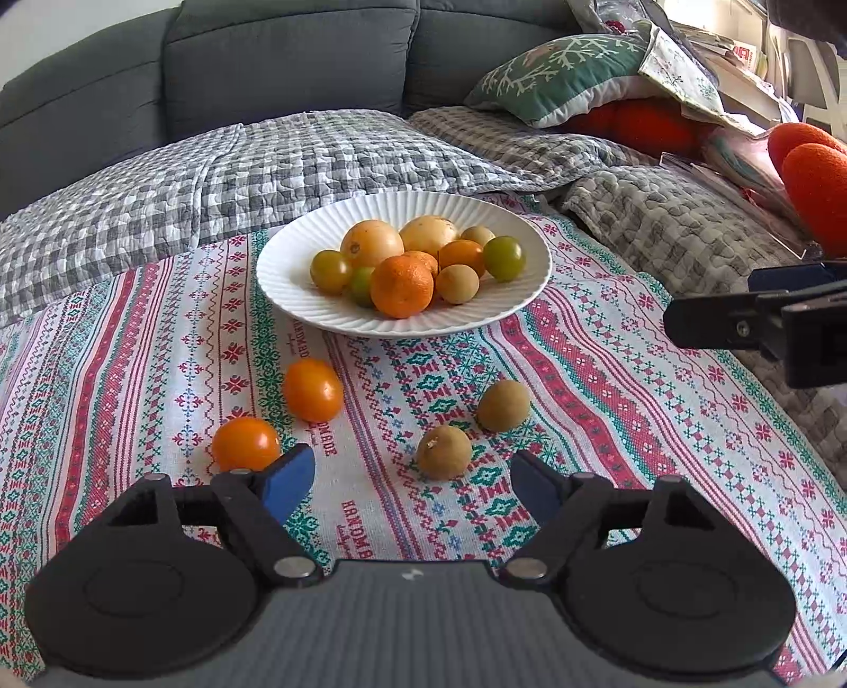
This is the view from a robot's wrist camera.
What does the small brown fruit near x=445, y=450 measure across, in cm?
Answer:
2.5 centimetres
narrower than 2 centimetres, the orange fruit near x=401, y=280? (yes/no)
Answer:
no
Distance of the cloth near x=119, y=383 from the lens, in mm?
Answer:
222 millimetres
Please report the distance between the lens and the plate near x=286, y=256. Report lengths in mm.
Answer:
281 millimetres
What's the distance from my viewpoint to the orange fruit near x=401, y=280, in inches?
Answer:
8.8 inches
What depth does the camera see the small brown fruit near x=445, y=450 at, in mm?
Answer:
174 millimetres
